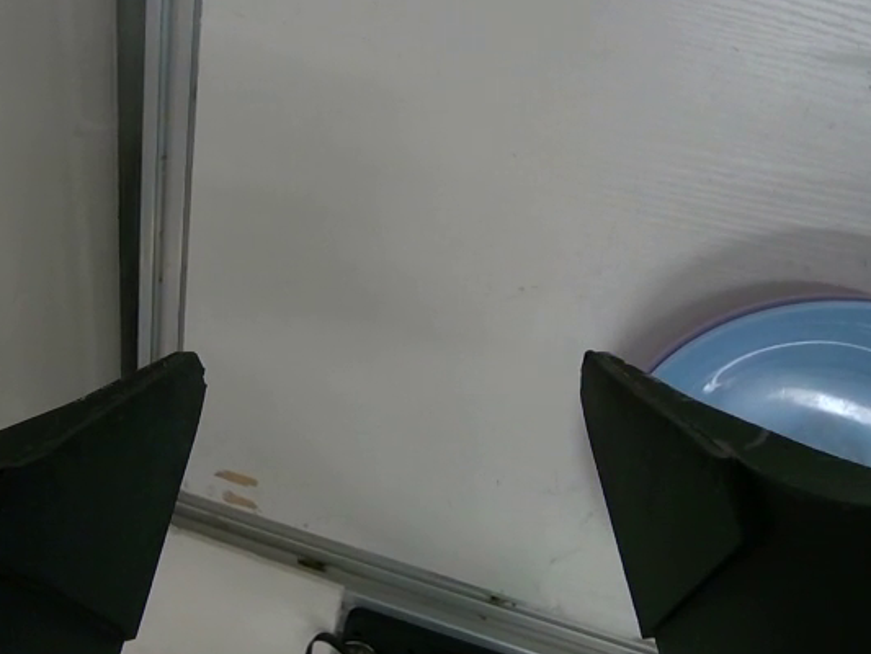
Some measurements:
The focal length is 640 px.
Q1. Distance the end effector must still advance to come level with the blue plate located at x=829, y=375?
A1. 8.7 centimeters from the fingertips.

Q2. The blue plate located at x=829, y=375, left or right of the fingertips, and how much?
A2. 21.6 centimeters right, approximately.

